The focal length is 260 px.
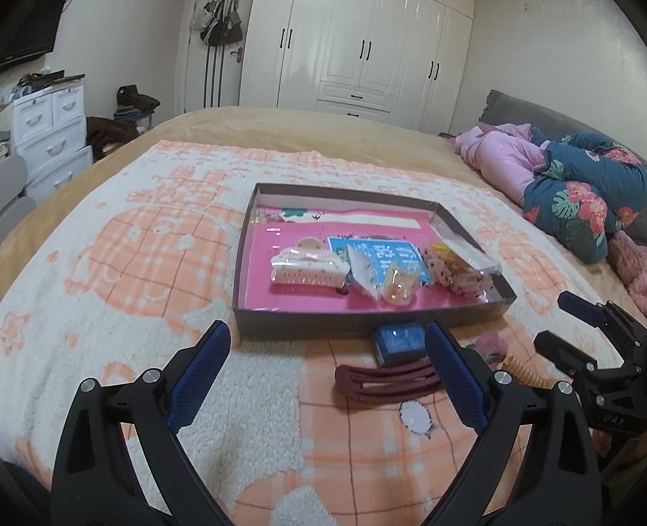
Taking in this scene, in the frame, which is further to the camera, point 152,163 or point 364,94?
point 364,94

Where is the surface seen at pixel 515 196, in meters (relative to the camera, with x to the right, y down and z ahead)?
(0.655, -0.221, 0.671)

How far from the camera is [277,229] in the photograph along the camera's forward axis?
31.9 centimetres

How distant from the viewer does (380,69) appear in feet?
6.535

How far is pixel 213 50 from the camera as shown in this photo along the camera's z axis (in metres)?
1.983

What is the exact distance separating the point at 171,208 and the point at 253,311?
249 mm

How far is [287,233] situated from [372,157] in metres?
0.495

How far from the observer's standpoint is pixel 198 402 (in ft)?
0.237

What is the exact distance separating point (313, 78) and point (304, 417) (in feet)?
8.816

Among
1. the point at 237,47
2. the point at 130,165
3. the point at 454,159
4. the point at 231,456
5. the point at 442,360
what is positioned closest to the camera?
the point at 442,360

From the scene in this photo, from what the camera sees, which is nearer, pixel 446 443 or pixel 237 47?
pixel 446 443

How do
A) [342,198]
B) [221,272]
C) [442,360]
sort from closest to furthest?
1. [442,360]
2. [221,272]
3. [342,198]

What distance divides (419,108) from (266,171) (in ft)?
8.646

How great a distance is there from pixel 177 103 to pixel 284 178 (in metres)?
3.162

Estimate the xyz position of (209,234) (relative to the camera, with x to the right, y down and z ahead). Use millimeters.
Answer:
(-137, -33, 285)

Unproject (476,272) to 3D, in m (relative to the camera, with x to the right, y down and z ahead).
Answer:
(0.163, 0.011, 0.236)

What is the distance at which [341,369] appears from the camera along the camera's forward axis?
0.168 m

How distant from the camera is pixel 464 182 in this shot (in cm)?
70.8

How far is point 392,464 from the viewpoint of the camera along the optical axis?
127 millimetres

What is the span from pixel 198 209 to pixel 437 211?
0.374 metres

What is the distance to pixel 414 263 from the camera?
308 mm

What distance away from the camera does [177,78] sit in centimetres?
212.1

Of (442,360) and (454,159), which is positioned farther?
(454,159)
